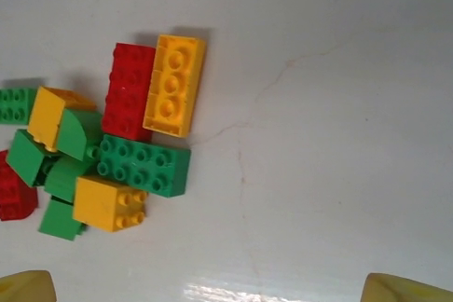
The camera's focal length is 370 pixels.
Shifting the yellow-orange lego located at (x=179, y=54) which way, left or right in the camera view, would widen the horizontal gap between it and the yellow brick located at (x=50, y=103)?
right

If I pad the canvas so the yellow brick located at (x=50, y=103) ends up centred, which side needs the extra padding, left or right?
left

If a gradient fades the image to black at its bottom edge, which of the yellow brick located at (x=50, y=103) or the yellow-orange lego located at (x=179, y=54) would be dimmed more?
the yellow brick

